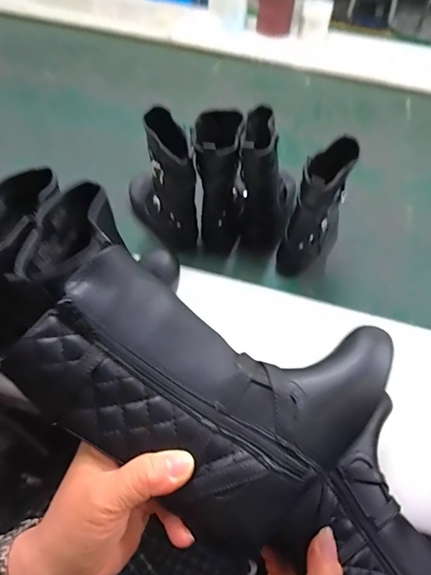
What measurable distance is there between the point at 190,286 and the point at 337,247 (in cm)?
28.9

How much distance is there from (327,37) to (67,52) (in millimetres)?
739

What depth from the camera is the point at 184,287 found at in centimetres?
55.4

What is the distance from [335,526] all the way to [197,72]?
3.742 feet

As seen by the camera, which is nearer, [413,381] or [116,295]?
[116,295]

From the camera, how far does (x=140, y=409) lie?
245mm

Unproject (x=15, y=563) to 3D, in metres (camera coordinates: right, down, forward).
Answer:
(-0.119, 0.165, 0.235)

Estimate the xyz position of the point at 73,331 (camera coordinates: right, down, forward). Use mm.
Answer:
(-87, 28, 247)

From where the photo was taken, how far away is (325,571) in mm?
291

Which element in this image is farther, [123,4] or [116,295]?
[123,4]

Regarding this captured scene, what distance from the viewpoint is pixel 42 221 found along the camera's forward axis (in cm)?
33.7

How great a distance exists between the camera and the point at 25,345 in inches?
9.44

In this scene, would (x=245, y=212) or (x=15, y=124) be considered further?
(x=15, y=124)

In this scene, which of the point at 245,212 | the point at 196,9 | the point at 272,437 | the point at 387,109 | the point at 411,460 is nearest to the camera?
the point at 272,437

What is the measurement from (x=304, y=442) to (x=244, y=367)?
5.9cm

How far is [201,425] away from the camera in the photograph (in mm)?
243

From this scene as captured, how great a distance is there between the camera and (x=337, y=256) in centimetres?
68.0

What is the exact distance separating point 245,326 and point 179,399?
1.030 ft

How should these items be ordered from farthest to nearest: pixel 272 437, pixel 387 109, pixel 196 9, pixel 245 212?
1. pixel 196 9
2. pixel 387 109
3. pixel 245 212
4. pixel 272 437

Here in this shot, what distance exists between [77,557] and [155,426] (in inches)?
3.15

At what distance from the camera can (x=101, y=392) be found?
0.803 ft

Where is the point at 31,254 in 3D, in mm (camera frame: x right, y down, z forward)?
(-146, -26, 321)

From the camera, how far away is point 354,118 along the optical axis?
3.313 ft
